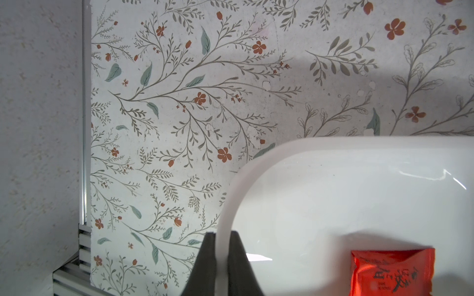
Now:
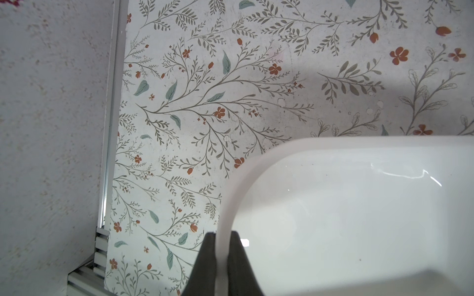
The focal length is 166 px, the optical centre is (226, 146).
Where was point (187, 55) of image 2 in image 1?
[161, 33]
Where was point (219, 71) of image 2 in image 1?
[198, 51]
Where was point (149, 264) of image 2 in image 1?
[135, 260]
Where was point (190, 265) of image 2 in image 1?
[176, 259]
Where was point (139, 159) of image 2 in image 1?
[116, 152]
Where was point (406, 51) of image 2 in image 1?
[403, 23]
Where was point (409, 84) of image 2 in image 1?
[404, 62]
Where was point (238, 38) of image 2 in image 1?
[218, 12]
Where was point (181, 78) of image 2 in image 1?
[156, 60]
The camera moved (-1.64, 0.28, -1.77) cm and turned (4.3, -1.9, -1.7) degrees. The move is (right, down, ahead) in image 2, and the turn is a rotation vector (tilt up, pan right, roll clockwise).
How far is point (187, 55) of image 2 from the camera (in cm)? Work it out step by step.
Same point in image 1: (161, 33)
Lens distortion: small, but non-square pixels can throw off triangulation
Estimated depth ≈ 26.4 cm
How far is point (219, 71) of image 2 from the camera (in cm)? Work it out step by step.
Same point in image 1: (198, 51)
Lens distortion: small, but non-square pixels can throw off triangulation
Estimated depth ≈ 24.6 cm
